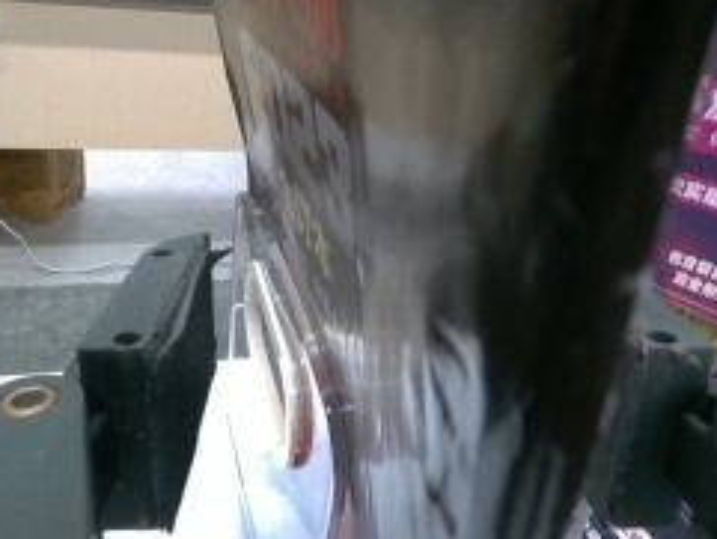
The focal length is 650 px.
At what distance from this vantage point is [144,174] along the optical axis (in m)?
2.126

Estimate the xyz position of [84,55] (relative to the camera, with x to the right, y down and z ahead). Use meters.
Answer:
(-0.580, -0.453, 1.302)

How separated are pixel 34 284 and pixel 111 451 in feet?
5.323

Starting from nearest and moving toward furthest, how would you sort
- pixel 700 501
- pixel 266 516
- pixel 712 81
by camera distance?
pixel 700 501 → pixel 712 81 → pixel 266 516

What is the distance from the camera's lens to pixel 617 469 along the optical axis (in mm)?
85

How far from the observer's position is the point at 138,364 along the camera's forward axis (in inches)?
2.84

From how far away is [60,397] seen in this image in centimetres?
6.9

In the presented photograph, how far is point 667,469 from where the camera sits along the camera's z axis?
0.084 meters

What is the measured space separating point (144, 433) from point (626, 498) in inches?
2.39

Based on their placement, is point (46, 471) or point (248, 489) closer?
point (46, 471)

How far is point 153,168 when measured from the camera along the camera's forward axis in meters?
2.167

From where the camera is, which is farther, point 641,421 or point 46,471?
point 641,421

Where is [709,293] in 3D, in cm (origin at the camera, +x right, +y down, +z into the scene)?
(11.7, 0.8, 22.4)

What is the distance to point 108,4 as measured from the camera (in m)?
1.262

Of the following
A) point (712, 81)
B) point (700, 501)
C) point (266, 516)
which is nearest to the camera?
point (700, 501)

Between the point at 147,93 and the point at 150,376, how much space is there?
57.08 inches

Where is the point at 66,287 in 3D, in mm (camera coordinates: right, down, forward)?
(-711, 43, 1525)

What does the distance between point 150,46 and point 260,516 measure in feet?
4.148

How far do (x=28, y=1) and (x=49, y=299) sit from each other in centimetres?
66.0

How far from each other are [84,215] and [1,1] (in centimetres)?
73.0

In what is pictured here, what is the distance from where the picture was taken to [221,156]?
7.775ft

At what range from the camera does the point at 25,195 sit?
171.8 centimetres

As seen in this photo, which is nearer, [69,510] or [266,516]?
[69,510]
